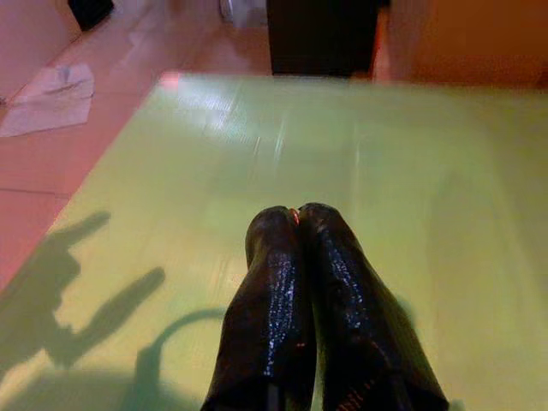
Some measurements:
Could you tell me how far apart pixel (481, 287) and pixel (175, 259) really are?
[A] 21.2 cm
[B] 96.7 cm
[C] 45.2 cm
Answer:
A
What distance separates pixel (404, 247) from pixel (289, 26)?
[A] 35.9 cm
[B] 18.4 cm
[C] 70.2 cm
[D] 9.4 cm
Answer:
C
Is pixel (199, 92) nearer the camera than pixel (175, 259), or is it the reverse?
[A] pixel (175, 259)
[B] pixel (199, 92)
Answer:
A
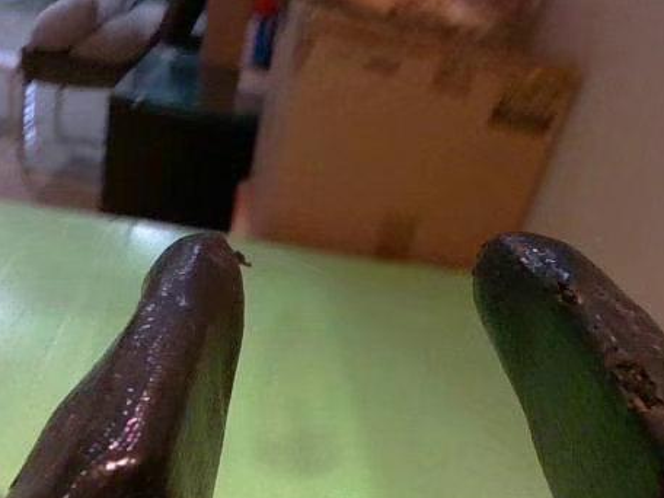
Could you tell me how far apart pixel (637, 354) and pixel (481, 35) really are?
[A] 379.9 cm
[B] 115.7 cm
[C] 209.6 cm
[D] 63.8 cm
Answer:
D
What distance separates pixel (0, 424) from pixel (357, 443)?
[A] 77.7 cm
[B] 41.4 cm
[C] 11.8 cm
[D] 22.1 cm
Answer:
D
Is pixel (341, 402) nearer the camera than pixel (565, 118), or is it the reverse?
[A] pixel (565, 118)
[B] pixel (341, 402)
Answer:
B
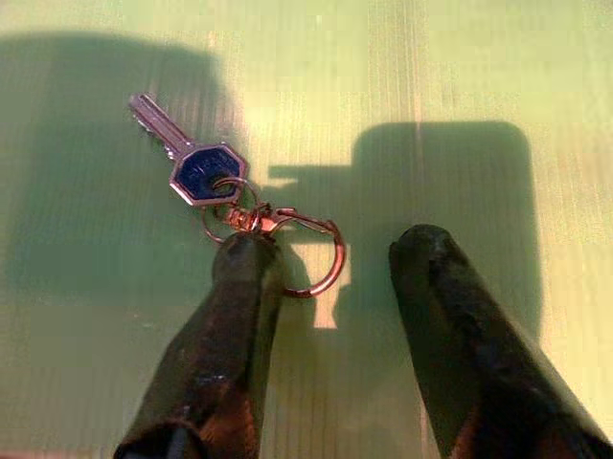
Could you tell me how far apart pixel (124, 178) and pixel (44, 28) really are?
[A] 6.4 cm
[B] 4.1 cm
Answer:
A
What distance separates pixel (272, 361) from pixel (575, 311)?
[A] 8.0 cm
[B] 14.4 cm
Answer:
A
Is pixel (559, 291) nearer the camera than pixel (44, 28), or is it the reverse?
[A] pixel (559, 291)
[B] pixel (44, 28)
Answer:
A
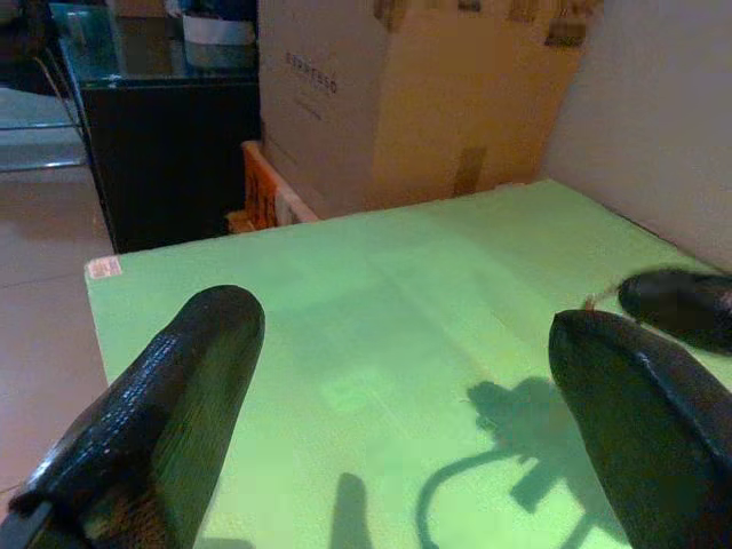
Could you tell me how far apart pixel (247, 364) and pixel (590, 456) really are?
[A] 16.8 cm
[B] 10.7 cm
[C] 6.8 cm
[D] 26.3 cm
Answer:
C
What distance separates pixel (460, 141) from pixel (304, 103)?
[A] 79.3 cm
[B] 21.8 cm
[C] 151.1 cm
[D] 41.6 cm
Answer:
B
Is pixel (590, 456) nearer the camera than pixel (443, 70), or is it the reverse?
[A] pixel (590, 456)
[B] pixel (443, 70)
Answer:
A
